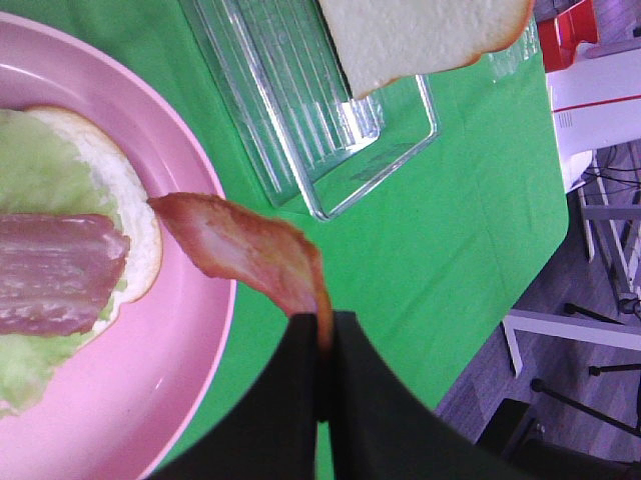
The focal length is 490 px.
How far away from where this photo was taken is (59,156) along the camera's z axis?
0.199 m

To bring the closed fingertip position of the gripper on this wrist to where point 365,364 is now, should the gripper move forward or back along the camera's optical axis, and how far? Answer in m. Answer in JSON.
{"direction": "back", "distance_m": 0.030}

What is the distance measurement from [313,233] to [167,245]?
0.112 m

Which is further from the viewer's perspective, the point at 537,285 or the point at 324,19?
the point at 537,285

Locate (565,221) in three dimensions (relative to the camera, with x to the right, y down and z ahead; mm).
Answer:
(308, 4, 622)

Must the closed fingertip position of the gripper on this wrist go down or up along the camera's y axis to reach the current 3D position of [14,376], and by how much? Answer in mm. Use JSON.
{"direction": "down", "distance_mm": 28}

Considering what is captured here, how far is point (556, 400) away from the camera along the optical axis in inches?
88.09

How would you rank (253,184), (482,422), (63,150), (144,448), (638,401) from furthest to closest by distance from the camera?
(638,401), (482,422), (253,184), (144,448), (63,150)

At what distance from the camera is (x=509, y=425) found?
1.551 feet

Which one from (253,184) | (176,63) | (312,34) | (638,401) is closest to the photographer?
(176,63)

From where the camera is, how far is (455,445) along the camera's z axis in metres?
0.066

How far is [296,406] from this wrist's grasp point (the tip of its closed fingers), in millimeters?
43

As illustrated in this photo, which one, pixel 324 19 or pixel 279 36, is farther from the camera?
pixel 324 19

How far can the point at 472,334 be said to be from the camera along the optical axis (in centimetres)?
46.9

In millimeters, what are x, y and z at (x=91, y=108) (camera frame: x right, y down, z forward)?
(-100, -48, 220)

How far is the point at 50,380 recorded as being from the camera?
0.647 ft

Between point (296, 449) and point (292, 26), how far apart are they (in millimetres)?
299

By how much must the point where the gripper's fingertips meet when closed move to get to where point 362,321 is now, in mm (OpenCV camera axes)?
(32, 45, 243)

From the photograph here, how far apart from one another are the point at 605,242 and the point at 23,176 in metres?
2.946

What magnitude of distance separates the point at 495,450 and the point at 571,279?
2.205 meters

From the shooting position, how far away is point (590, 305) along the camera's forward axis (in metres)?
2.548

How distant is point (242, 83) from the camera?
0.956 ft

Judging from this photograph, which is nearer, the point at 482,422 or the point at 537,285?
the point at 482,422

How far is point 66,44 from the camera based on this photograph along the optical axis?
0.198m

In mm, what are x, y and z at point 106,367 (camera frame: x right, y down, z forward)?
(-99, 70, 233)

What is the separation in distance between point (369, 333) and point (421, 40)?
8.16 inches

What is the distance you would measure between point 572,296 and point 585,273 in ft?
0.624
